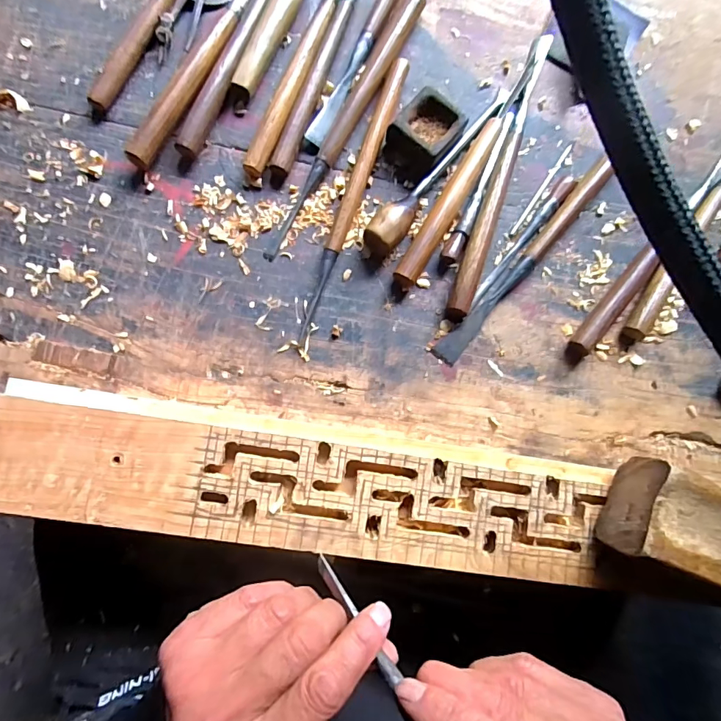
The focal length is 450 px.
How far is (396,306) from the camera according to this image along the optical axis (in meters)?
0.353

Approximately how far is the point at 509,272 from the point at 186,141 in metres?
0.268

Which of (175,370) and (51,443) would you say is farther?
(175,370)

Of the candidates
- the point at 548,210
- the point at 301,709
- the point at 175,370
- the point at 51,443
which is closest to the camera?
the point at 301,709

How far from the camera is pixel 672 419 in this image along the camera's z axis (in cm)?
36.2

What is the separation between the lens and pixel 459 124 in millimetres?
349

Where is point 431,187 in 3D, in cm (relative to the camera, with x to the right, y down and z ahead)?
(5.8, -14.1, 36.8)

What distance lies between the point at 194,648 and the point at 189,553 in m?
0.219

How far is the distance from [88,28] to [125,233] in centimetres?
17.3

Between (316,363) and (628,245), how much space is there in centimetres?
28.1

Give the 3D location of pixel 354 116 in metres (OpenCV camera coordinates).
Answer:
(-0.004, -0.197, 0.362)

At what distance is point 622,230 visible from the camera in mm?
382

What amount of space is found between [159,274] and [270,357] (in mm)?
104

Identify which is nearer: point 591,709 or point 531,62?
point 591,709

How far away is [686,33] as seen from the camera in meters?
0.412

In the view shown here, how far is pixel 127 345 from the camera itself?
32.7 cm

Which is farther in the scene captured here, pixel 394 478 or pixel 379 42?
pixel 379 42

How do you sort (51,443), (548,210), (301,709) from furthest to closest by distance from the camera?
(548,210) > (51,443) > (301,709)

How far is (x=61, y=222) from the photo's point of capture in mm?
337

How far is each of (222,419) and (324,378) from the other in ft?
0.262

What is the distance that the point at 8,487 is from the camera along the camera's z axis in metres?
0.282

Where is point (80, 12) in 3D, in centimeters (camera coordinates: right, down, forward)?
(-22.3, -27.6, 35.7)

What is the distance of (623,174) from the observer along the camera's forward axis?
1.279ft
